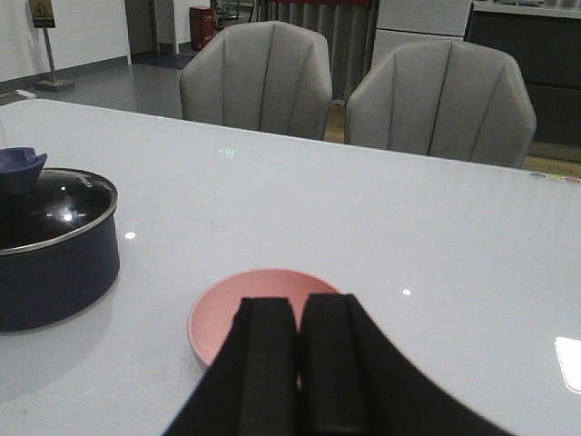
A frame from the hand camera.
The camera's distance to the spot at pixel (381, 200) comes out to six hundred ninety-six millimetres.
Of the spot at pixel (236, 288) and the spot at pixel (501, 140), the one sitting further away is the spot at pixel (501, 140).
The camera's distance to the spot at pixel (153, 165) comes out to seven hundred seventy-eight millimetres.
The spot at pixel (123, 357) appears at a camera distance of three hundred ninety-three millimetres.
